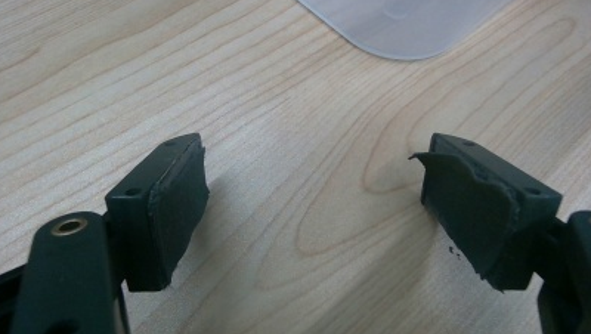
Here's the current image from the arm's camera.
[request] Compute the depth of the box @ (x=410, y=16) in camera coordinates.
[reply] about 138 mm
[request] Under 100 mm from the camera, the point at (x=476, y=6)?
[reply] no
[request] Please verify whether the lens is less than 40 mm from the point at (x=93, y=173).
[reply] no
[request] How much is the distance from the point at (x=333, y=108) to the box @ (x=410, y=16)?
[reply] about 60 mm
